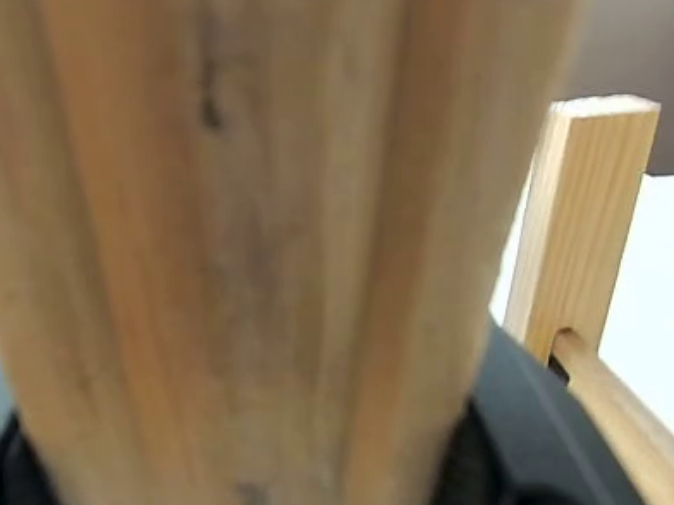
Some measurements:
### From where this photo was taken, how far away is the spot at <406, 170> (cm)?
4.6 centimeters

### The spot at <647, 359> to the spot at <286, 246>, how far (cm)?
47.9 centimeters

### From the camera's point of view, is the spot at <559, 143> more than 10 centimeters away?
yes

